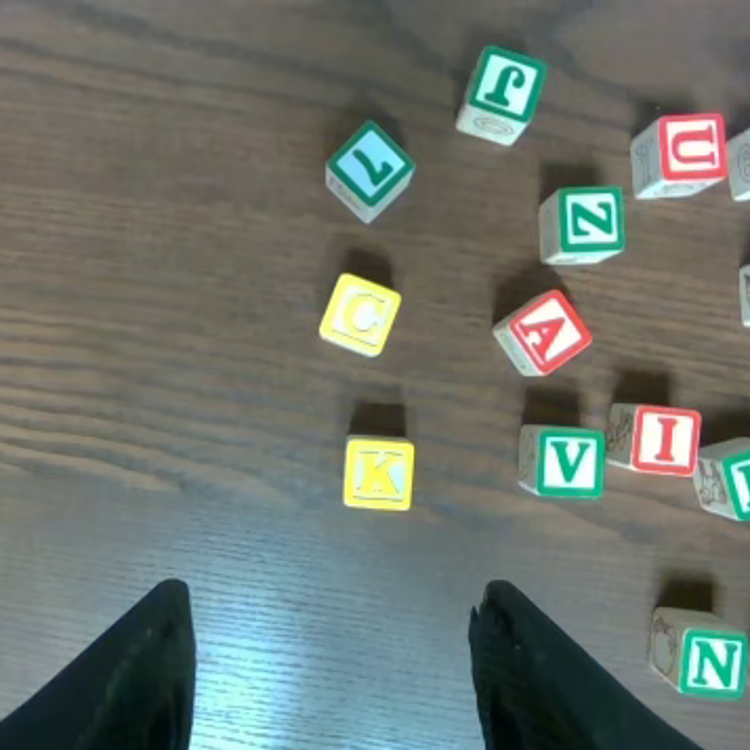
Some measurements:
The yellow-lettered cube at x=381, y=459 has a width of 30 mm.
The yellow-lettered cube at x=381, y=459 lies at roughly 307 mm from the camera.
